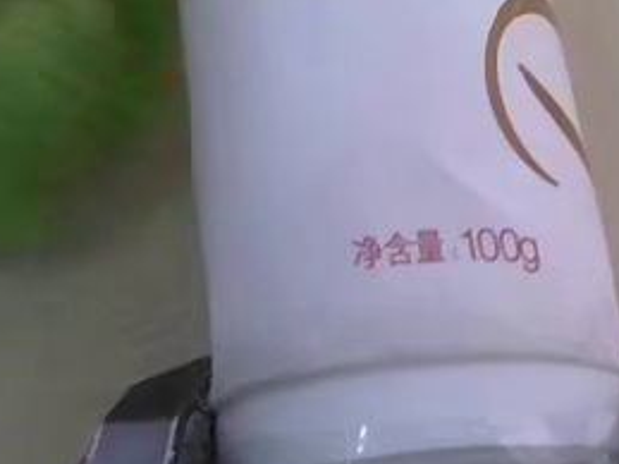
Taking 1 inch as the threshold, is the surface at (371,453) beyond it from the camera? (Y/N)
Y
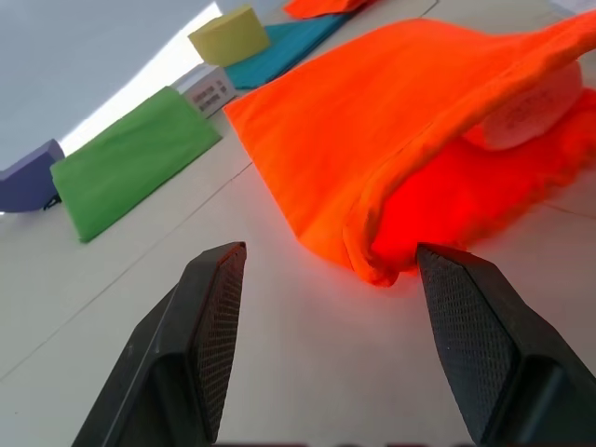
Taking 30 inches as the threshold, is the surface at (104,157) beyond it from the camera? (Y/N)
N
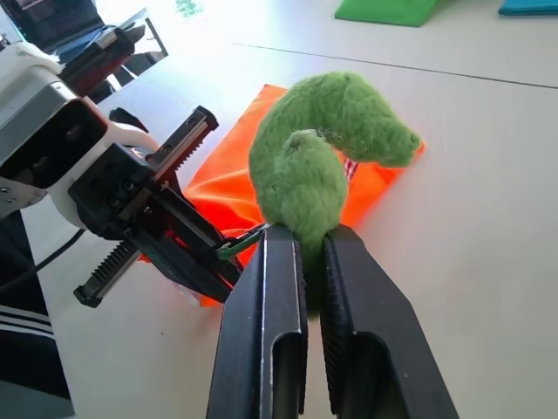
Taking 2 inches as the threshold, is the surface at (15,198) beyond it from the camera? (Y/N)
Y
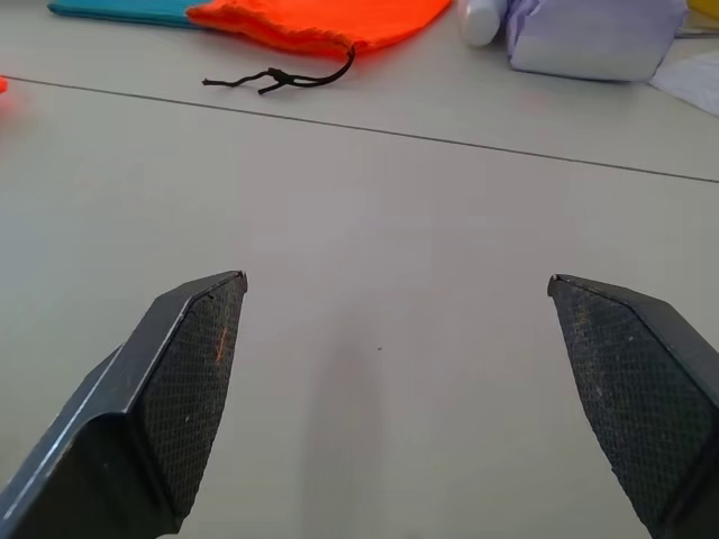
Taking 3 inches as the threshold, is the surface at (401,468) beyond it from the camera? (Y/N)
Y
